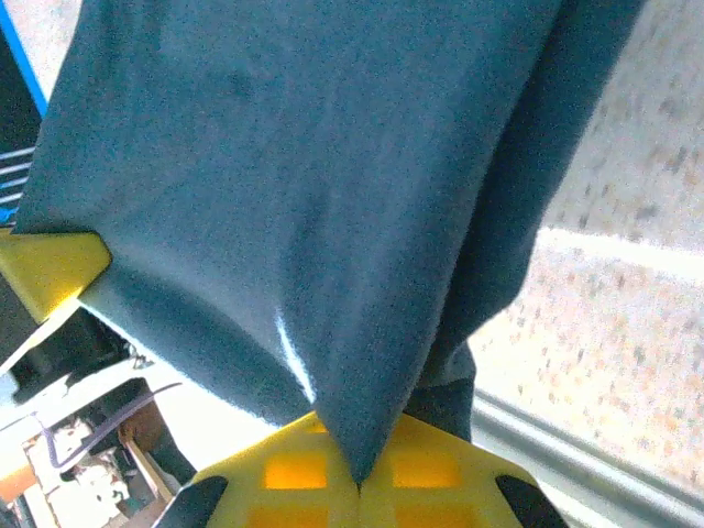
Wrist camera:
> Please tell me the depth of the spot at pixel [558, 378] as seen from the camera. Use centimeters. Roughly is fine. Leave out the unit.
17
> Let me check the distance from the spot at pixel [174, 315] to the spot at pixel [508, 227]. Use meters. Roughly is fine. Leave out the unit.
0.13
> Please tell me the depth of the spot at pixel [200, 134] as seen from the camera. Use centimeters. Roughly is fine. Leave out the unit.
16
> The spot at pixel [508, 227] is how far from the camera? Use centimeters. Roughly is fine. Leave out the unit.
11
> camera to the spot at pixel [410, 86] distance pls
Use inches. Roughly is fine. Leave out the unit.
4
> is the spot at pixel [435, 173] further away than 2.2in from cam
Yes
